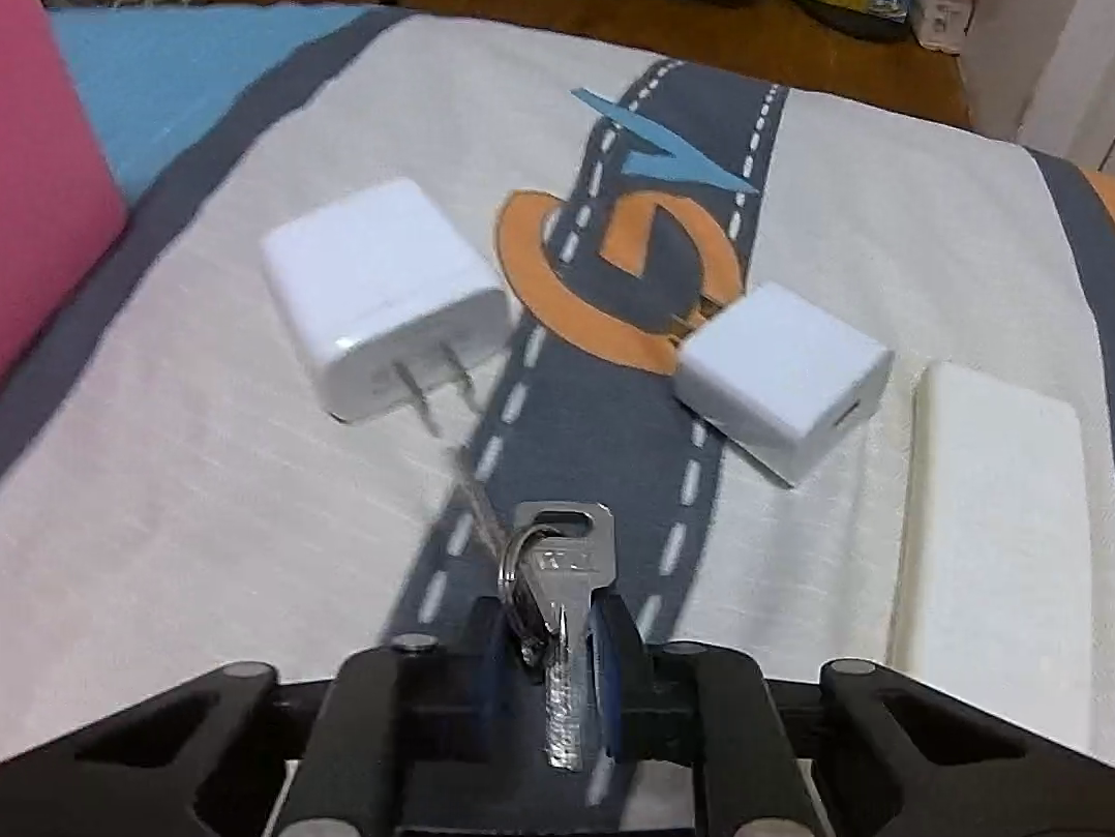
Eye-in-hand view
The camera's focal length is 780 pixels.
- Using the white power bank as the anchor, say whether the white plug charger located at 383,301 is right or left of it in the image. Format: JSON
- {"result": "left"}
- Which direction must the white cube charger located at 781,368 be moved, horizontally, to be centred in the photograph? Format: JSON
- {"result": "left"}
- Starting from the white power bank, which way in the image do you go to reach the white cube charger located at 781,368: up or down? Format: JSON
- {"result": "up"}
- To bring the white plug charger located at 383,301 over to the white power bank, does the robot need to move it down or up in the image? Format: JSON
- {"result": "down"}
